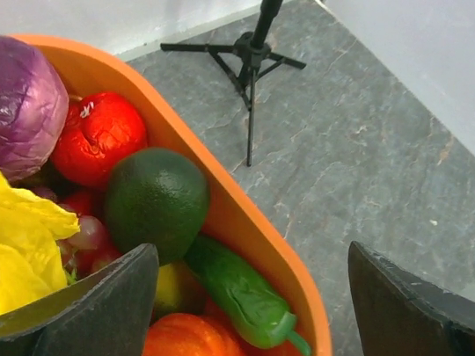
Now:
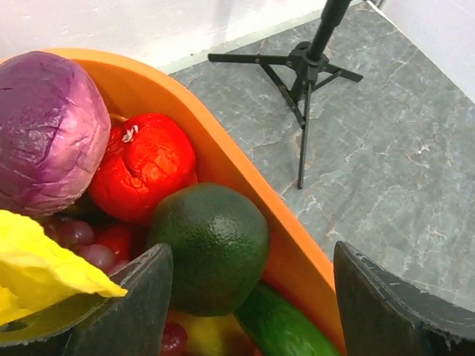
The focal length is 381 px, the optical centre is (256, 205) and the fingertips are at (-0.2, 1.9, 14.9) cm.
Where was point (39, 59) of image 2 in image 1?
[2, 40]
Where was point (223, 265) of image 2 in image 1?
[169, 210]
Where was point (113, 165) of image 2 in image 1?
[73, 135]
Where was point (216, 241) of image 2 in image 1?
[161, 191]
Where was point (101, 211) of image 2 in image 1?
[63, 177]
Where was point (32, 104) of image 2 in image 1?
[0, 75]
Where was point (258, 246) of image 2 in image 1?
[197, 195]
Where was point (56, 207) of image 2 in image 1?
[26, 169]
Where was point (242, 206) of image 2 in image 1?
[183, 163]
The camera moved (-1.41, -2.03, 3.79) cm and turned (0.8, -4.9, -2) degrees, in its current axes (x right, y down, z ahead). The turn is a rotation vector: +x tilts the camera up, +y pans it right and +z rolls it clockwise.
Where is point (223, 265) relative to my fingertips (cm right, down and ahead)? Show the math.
Same point in image 1: (169, 210)
Lens distortion: small
Corrected for the turn = (169, 210) rotated by (-0.8, 4.9, 2) degrees = (202, 213)
Parallax in y = 213 - 265 = -52 px
Pixels from centre = 213 - 205 = 8 px
Depth = (focal length * move down - pixels from centre * move ahead) / parallax = (381 * (-2.03) - 8 * 3.79) / (-52) = (-773.43 - 30.32) / (-52) = -803.75 / (-52) = 15.5 cm
Right of the camera = (x - centre x) * depth / focal length = (223 - 256) * 15.5 / 381 = -1.3 cm
Down from the camera = (y - centre y) * depth / focal length = (265 - 205) * 15.5 / 381 = 2.4 cm
From the fingertips = (right, down, depth) - fingertips = (-1.3, 2.4, 15.5) - (-0.2, 1.9, 14.9) = (-1.1, 0.5, 0.6) cm
Between the fingers? yes
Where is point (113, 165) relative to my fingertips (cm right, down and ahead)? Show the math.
Same point in image 1: (73, 135)
Lens distortion: small
Corrected for the turn = (73, 135) rotated by (-0.8, 4.9, 2) degrees = (114, 137)
Parallax in y = 137 - 165 = -28 px
Pixels from centre = 137 - 205 = -68 px
Depth = (focal length * move down - pixels from centre * move ahead) / parallax = (381 * (-2.03) - (-68) * 3.79) / (-28) = (-773.43 - (-257.72)) / (-28) = -515.71 / (-28) = 18.4 cm
Right of the camera = (x - centre x) * depth / focal length = (113 - 256) * 18.4 / 381 = -6.9 cm
Down from the camera = (y - centre y) * depth / focal length = (165 - 205) * 18.4 / 381 = -1.9 cm
From the fingertips = (right, down, depth) - fingertips = (-6.9, -1.9, 18.4) - (-0.2, 1.9, 14.9) = (-6.7, -3.8, 3.5) cm
Between the fingers? no
